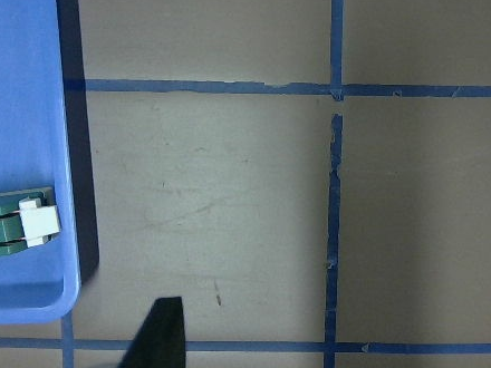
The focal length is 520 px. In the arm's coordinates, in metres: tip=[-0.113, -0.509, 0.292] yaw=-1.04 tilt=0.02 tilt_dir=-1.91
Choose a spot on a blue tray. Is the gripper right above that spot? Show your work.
Blue tray: at (1, 106)
Where the gripper would land: (309, 145)
Offset right in the picture ≈ -0.268 m
Offset up in the picture ≈ 0.037 m
Picture right, in the arm's axes = (cos(yaw), sin(yaw)) = (cos(-1.04), sin(-1.04)) = (0.506, -0.862)
Picture up, in the arm's axes = (-sin(yaw), cos(yaw)) = (0.862, 0.506)
Move = offset right × picture right + offset up × picture up = -0.268 × (0.506, -0.862) + 0.037 × (0.862, 0.506) = (-0.104, 0.250) m
Goal = tip + move = (-0.113, -0.509) + (-0.104, 0.250) = (-0.217, -0.259) m
Length of the move = √((-0.104)² + 0.250²) = 0.271 m
Lined up (within 0.02 m)? 0.271 ≥ 0.02, so no
